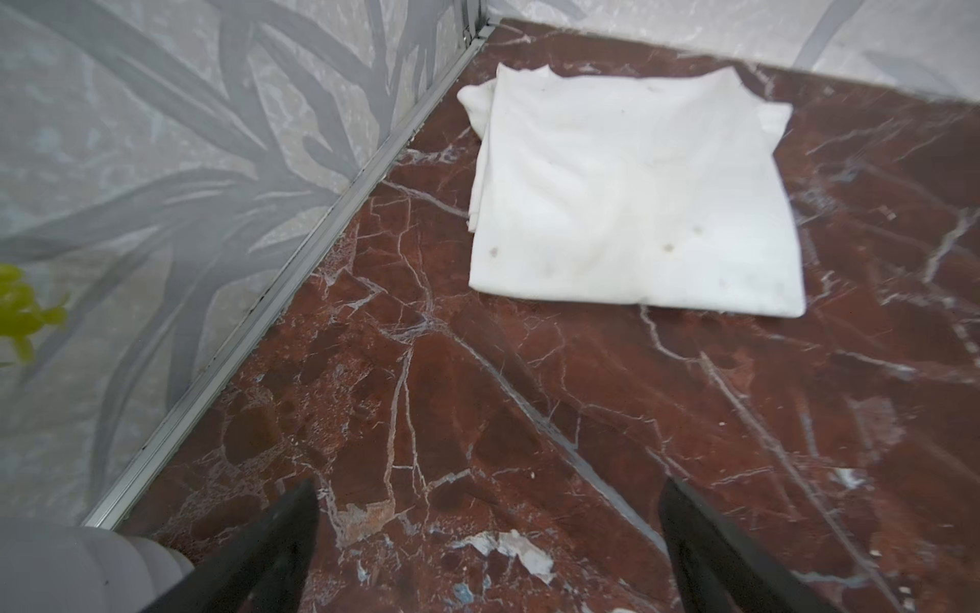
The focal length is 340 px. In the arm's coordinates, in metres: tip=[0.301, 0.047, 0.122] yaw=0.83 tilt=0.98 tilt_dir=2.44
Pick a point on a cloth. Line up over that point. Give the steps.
Cloth: pixel (628, 203)
Going straight down, the gripper lands at: (497, 508)
Error right in the picture ≈ 0.101 m
Error up in the picture ≈ 0.184 m
Picture right, in the arm's axes = (cos(yaw), sin(yaw)) = (cos(0.83), sin(0.83)) = (0.675, 0.738)
Picture up, in the arm's axes = (-sin(yaw), cos(yaw)) = (-0.738, 0.675)
Move = error right × picture right + error up × picture up = 0.101 × (0.675, 0.738) + 0.184 × (-0.738, 0.675) = (-0.068, 0.199) m
New position = tip + move = (0.301, 0.047) + (-0.068, 0.199) = (0.233, 0.246) m
Length of the move = √((-0.068)² + 0.199²) = 0.210 m
Lined up before moving (within 0.02 m)? 0.210 ≥ 0.02, so no
